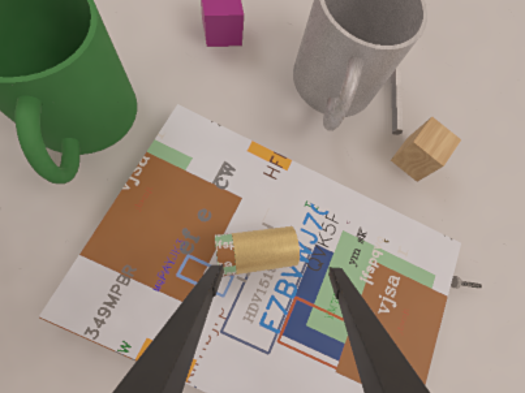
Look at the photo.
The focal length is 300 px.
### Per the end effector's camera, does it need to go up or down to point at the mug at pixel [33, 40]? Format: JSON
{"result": "up"}

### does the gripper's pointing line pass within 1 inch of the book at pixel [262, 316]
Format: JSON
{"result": false}

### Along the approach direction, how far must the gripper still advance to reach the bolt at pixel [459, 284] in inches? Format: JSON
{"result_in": 2.8}

